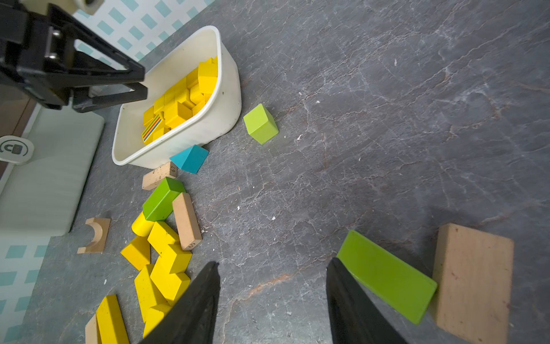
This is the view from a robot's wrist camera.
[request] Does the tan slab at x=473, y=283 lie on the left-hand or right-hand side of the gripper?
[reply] Right, judging by the image.
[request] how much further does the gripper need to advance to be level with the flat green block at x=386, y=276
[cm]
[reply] Something like 2.7 centimeters.
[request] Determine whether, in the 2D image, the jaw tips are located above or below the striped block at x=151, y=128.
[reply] The jaw tips appear below the striped block at x=151, y=128 in the 2D image.
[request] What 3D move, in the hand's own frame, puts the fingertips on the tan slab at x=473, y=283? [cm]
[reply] In the end effector's own frame, reaching the tan slab at x=473, y=283 takes a move of 12.2 centimeters right, 2.3 centimeters down and 1.3 centimeters forward.
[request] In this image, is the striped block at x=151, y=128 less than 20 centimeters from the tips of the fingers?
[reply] nope
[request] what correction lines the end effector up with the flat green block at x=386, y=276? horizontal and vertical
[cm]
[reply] Needs 8.1 centimeters right and 3.7 centimeters down to point at the flat green block at x=386, y=276.
